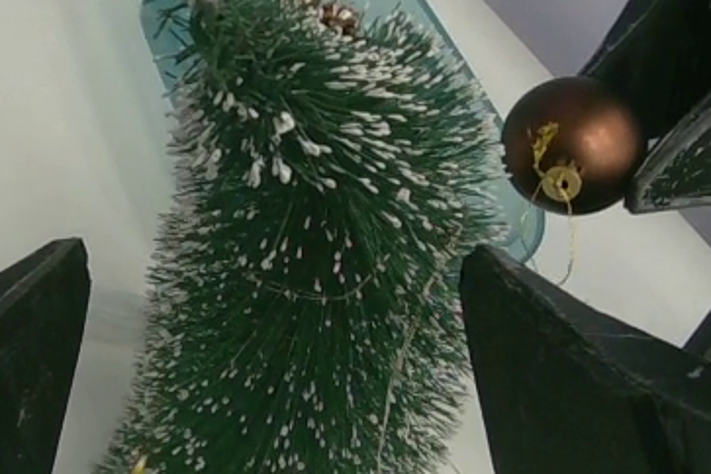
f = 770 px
- Say the depth of the glossy brown ball ornament at pixel (574,145).
- Depth: 24.0cm.
- How wide is the glossy brown ball ornament at pixel (574,145) where the fingers would close on it?
- Maybe 4.3cm.
- The tree at pixel (300,384) from the glossy brown ball ornament at pixel (574,145), distance?
- It comes to 12.1cm.
- How far from the camera would you say the tree is?
- Somewhere near 18.1cm.
